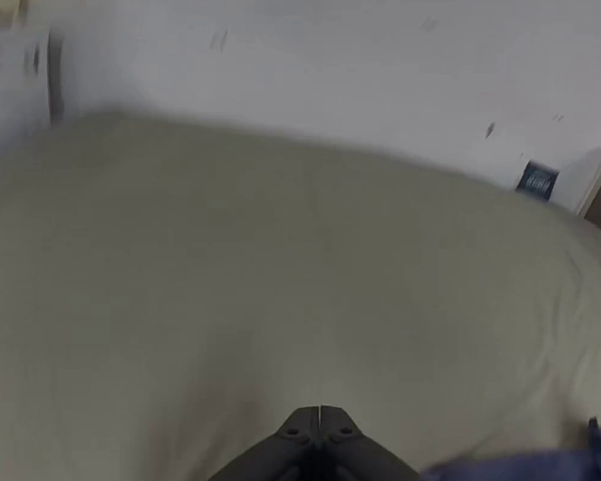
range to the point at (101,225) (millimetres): 470
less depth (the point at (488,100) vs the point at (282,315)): point at (282,315)
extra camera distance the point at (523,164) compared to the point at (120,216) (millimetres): 648
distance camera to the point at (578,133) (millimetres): 1039
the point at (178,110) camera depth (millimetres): 1100
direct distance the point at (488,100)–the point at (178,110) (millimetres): 1079
